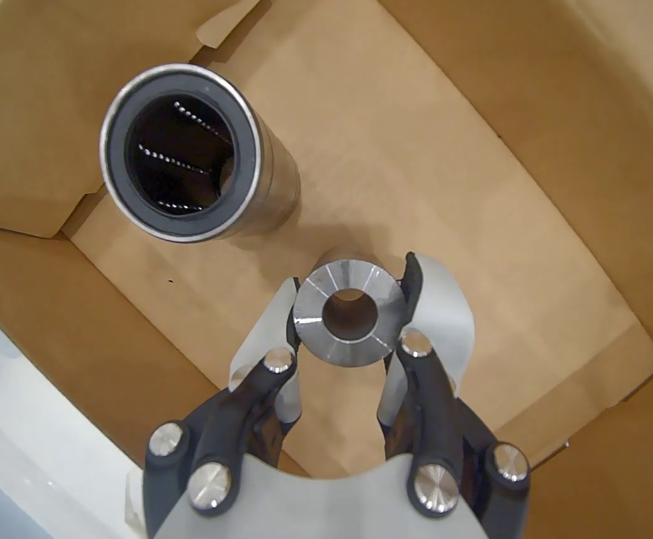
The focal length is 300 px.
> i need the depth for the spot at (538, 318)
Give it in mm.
I'd estimate 152 millimeters.
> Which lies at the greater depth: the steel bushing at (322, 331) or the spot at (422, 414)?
The steel bushing at (322, 331) is deeper.
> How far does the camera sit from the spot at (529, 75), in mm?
That's 101 millimeters.
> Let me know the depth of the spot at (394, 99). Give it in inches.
That's 5.6 inches.
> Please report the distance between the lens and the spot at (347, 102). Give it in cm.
It's about 14.5 centimeters away.
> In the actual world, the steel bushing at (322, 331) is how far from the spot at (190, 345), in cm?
My estimate is 10.5 centimeters.
